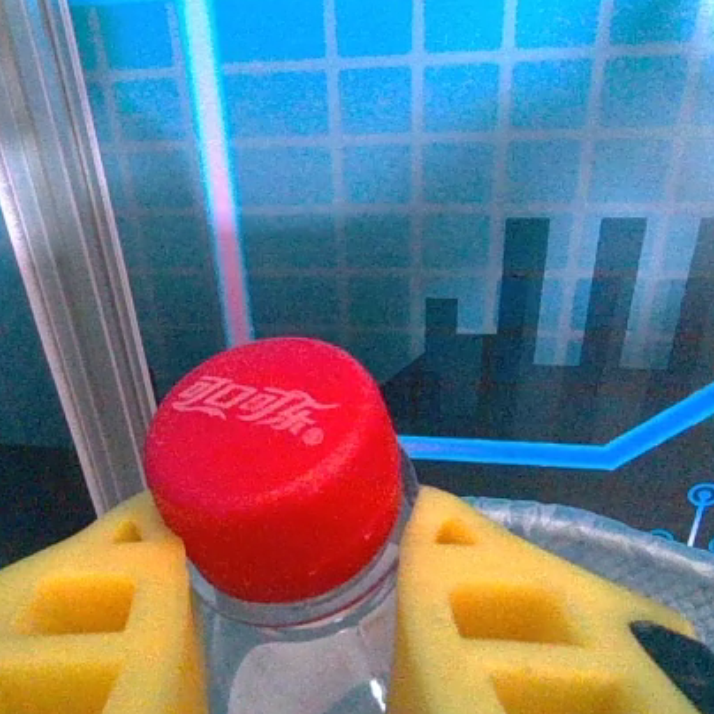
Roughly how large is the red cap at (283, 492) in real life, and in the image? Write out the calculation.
Real span ≈ 3.3 cm
Edge pixels: (232, 351), (321, 593)
Span in pixels = √((321 − 232)² + (593 − 351)²) = 258 px
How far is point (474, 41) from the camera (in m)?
0.290
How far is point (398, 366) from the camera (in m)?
0.381
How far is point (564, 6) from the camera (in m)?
0.278
